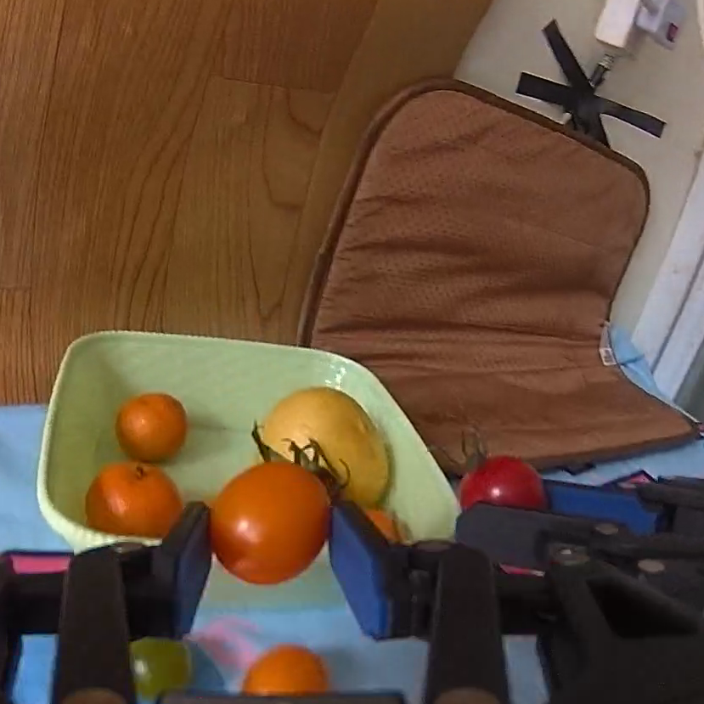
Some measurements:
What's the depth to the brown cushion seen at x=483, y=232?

0.468 m

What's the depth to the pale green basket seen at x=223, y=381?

0.364 m

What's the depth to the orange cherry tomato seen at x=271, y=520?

0.135 m

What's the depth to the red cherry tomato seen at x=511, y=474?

0.192 m

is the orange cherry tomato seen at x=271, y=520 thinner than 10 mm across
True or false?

false

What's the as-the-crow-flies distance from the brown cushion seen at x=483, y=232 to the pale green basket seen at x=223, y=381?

0.246 m

